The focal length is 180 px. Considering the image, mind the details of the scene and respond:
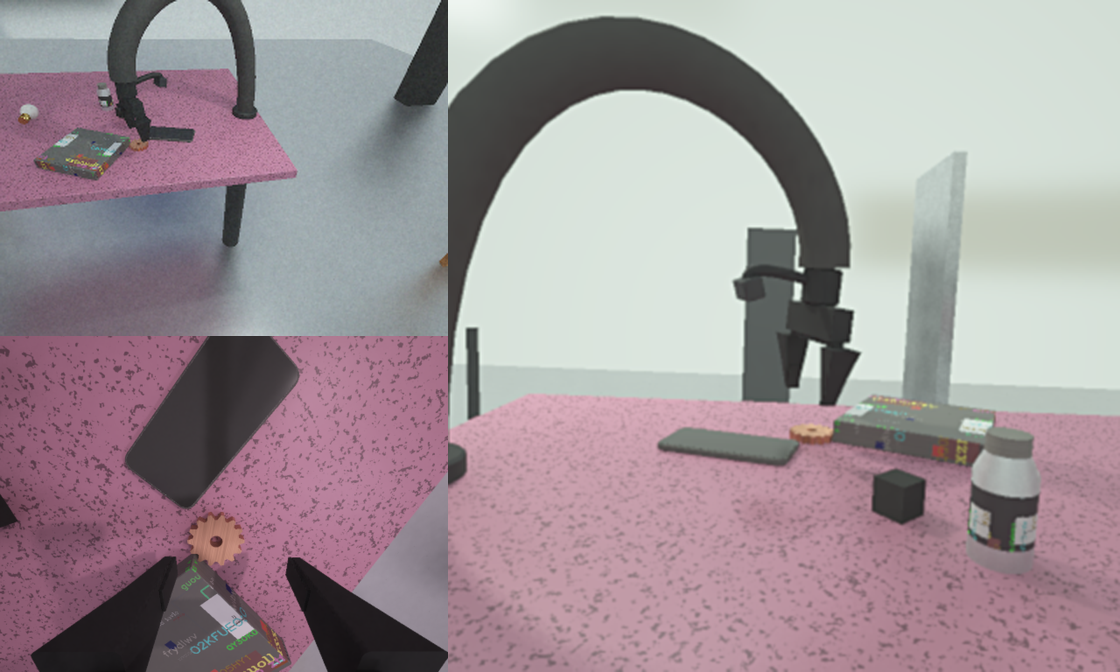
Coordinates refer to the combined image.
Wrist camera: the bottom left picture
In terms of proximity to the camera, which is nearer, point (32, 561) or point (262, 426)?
point (262, 426)

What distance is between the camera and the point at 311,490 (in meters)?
0.169

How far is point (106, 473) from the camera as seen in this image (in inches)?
6.14

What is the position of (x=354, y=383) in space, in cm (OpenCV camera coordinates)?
(10.5, -9.8, 14.4)

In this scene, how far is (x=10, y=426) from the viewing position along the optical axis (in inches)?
5.61

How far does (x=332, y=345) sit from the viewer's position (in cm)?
13.6

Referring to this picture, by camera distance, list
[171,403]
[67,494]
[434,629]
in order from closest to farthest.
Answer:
[171,403] → [67,494] → [434,629]

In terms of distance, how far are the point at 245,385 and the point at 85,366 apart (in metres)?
0.121

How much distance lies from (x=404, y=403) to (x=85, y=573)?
1.101 feet

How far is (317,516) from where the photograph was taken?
176 millimetres

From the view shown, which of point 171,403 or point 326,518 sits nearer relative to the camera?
point 171,403

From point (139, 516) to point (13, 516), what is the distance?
0.112m

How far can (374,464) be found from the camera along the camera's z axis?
0.539 feet

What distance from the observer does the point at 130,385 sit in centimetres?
13.8

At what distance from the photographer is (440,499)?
1.014 metres

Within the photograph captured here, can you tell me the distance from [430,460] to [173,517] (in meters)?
0.246

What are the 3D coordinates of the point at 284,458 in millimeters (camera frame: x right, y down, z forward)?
(53, -40, 159)
